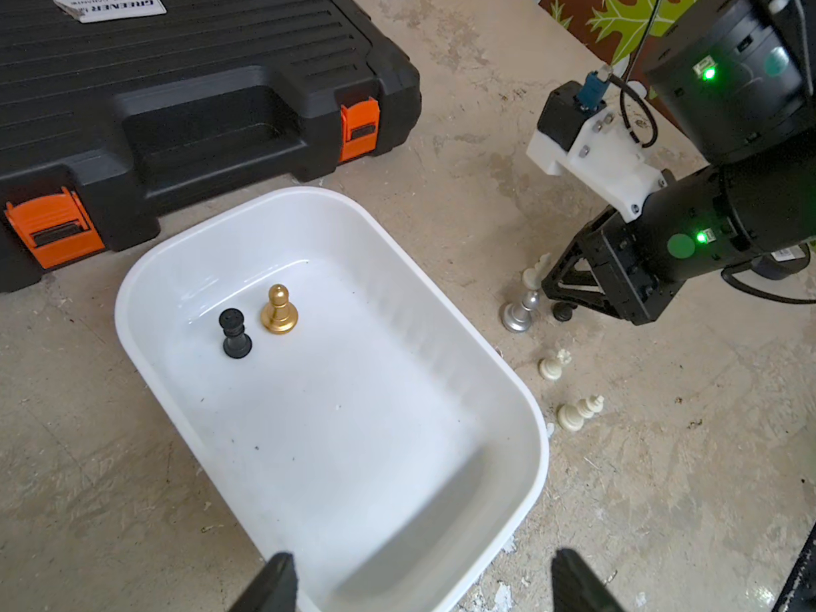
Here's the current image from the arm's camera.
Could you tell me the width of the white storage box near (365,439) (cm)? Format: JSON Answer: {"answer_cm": 16.4}
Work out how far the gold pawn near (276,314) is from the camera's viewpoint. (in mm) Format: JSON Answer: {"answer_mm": 313}
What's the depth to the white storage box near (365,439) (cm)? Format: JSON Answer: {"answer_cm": 30.3}
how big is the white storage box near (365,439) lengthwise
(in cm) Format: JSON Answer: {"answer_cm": 24.6}
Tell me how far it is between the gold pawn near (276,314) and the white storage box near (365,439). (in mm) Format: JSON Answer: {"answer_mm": 102}
